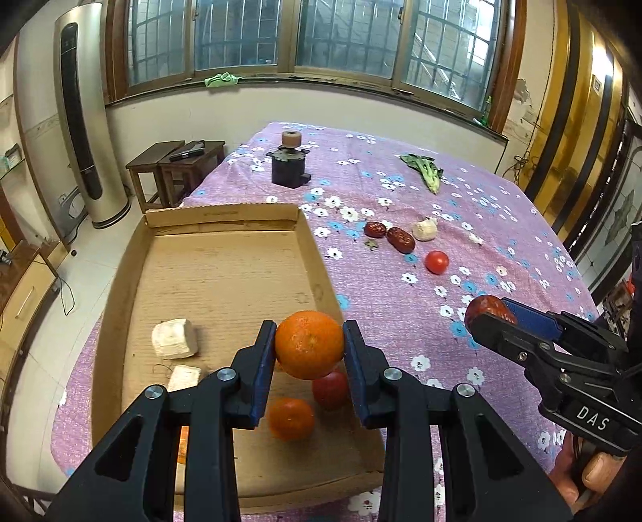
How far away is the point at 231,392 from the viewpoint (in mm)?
73

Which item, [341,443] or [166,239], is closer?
[341,443]

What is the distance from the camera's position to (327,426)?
0.17 metres

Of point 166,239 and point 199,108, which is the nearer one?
point 166,239

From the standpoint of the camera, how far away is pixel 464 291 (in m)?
0.28

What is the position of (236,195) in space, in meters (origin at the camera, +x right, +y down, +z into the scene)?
(-0.112, -0.105, 0.361)

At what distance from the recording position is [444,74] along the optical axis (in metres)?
1.03

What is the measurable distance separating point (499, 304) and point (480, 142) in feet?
5.06

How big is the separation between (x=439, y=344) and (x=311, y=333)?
0.629 feet

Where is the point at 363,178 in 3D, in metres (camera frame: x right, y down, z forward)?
(0.106, -0.167, 0.458)

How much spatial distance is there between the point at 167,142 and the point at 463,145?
1874 millimetres

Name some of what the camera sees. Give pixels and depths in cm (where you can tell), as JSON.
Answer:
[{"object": "tall standing air conditioner", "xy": [86, 117]}, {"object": "green rag", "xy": [222, 78], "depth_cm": 102.9}, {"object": "red tomato", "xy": [330, 389], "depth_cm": 16.7}, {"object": "cardboard tray", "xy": [225, 276], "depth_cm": 25.4}, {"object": "mandarin", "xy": [309, 344], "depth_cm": 10.2}, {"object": "leafy green stalk", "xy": [425, 172], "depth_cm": 49.1}]

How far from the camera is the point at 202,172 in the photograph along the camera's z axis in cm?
142.8

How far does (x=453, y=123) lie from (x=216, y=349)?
5.025 feet

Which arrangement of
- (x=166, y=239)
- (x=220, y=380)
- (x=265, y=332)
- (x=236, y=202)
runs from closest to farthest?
(x=220, y=380), (x=265, y=332), (x=166, y=239), (x=236, y=202)

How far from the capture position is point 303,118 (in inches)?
47.67

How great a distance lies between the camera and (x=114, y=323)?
167mm

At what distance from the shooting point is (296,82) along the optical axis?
3.505ft
